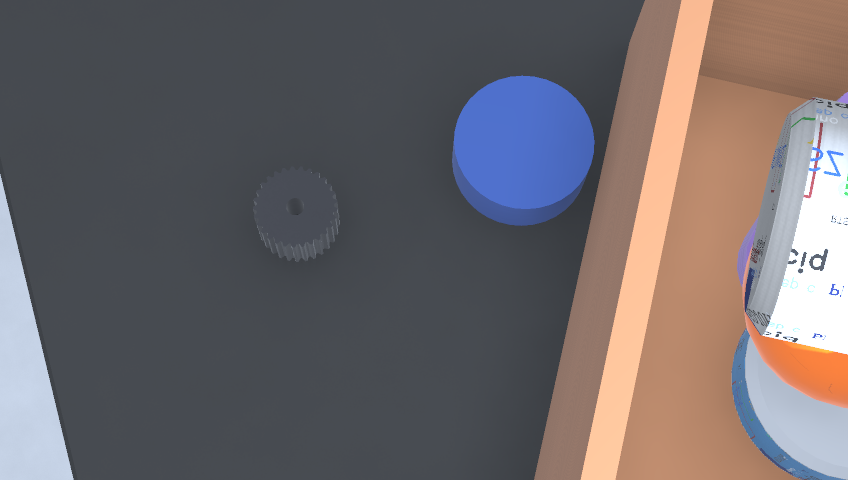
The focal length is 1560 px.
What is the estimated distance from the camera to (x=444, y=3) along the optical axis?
0.694 m

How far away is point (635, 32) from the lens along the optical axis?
2.169 feet

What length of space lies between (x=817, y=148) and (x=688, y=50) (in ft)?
0.152

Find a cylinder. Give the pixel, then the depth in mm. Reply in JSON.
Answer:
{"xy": [522, 150], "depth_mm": 650}

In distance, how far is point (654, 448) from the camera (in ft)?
2.101

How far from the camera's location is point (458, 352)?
65.3 centimetres

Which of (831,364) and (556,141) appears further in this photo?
(556,141)

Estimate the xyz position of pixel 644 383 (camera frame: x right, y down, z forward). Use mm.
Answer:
(91, 59, 647)

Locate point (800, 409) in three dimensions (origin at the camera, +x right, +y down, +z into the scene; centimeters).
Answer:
(14.7, 6.6, 61.0)

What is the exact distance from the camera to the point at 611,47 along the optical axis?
27.15 inches

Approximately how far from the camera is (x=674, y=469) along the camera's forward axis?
0.638 m

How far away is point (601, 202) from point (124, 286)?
0.203 m

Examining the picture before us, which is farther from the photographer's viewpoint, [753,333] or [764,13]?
[764,13]

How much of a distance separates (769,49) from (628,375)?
0.845 feet

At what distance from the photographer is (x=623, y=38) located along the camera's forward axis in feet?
2.266

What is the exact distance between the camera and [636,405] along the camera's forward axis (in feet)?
2.116

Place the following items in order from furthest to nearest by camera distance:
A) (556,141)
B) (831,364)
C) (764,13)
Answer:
(556,141), (764,13), (831,364)

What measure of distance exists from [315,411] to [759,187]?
21.2 cm
